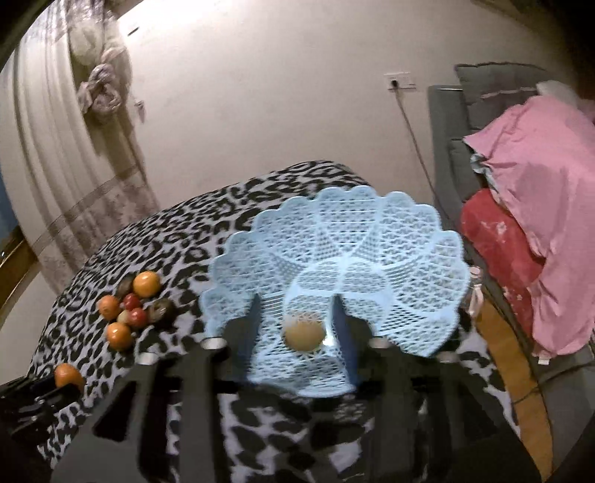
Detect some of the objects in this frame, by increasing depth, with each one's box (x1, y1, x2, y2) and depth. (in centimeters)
1. brown round fruit: [106, 322, 134, 351], 19.9 cm
2. light blue plastic basket: [200, 186, 469, 397], 21.1 cm
3. dark brown fruit: [148, 298, 177, 325], 22.8 cm
4. red fruit: [128, 308, 148, 330], 22.9 cm
5. brown round fruit: [97, 295, 121, 321], 24.8 cm
6. red fruit: [123, 293, 141, 311], 25.7 cm
7. brown round fruit: [133, 271, 161, 298], 27.0 cm
8. dark brown fruit: [116, 275, 135, 300], 28.6 cm
9. white wall socket: [384, 72, 416, 90], 86.8 cm
10. grey cushion: [448, 139, 482, 201], 88.8 cm

